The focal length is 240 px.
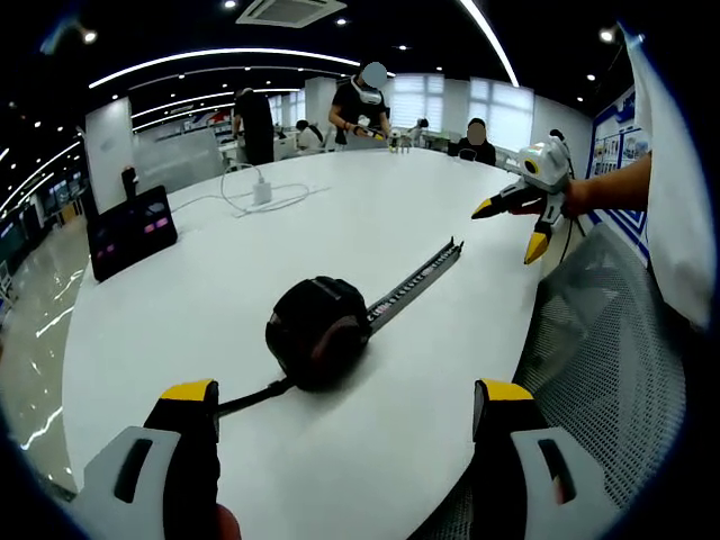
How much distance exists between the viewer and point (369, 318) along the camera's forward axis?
0.251 m

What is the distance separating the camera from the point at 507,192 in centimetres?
30.3

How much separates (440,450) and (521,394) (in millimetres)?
112

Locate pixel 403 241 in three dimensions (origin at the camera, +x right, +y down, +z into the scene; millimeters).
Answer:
(88, -56, 415)

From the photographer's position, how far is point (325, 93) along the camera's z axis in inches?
198.81

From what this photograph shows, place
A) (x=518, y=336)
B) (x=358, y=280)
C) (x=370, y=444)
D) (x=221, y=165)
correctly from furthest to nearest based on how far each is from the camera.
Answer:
(x=221, y=165)
(x=358, y=280)
(x=518, y=336)
(x=370, y=444)

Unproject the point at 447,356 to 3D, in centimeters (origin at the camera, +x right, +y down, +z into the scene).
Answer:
(9.7, 8.6, 22.3)

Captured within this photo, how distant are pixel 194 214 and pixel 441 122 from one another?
6.008 m

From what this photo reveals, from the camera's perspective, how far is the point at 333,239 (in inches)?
16.37

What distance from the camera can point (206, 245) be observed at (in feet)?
1.302

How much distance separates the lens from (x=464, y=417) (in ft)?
0.547

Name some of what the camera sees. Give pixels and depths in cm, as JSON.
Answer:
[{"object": "case", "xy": [317, 331], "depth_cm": 15.5}]

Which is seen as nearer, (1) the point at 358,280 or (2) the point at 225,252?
(1) the point at 358,280

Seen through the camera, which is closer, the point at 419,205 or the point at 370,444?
the point at 370,444

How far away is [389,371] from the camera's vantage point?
21.2 centimetres

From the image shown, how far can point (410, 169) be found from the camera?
0.981 meters

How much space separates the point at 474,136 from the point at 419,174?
1.389 meters

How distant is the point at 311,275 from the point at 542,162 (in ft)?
1.242
